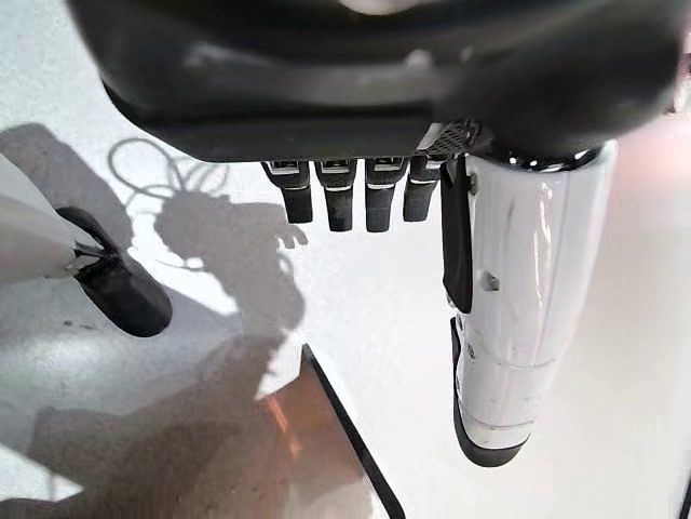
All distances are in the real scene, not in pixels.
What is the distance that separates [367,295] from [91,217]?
0.383 m

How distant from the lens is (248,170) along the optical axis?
0.491 metres

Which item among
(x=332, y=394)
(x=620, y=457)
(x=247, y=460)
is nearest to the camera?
(x=332, y=394)

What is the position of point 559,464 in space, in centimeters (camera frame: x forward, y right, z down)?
(77.1, 45.6, 46.4)

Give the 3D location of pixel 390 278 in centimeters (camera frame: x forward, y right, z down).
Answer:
(58.9, 6.1, 4.0)

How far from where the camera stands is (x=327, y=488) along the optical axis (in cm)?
53.0

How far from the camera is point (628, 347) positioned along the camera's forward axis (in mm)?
904

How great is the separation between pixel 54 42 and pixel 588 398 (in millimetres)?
1157

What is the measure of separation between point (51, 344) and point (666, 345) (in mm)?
1378

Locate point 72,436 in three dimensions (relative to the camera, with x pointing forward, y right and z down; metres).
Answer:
(0.396, -0.320, 0.206)

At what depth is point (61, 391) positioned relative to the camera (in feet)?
1.288

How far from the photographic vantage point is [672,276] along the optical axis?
3.317 feet

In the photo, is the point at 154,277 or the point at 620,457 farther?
the point at 620,457

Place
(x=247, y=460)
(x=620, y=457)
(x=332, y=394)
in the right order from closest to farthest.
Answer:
(x=332, y=394)
(x=247, y=460)
(x=620, y=457)

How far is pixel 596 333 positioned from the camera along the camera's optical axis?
84.3 centimetres

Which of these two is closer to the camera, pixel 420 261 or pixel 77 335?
pixel 77 335

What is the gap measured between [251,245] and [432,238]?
31.9 cm

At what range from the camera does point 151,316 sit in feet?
1.339

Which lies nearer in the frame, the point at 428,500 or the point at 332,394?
the point at 332,394

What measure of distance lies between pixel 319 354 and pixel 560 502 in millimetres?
690

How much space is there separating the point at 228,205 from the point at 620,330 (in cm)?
98.0

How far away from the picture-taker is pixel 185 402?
448 mm

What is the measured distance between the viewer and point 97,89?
1.372ft
